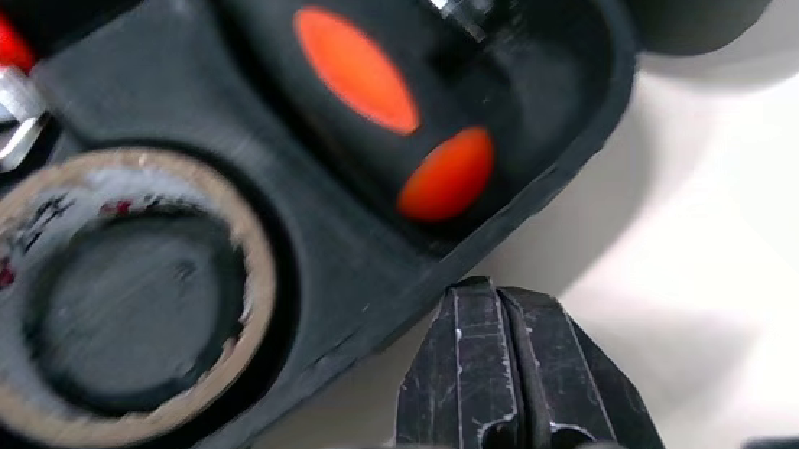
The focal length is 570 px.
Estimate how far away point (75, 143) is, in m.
0.113
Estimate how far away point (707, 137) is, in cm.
12.7
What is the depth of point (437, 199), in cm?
10.7
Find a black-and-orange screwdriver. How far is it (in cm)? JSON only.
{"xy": [370, 98], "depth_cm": 10.6}
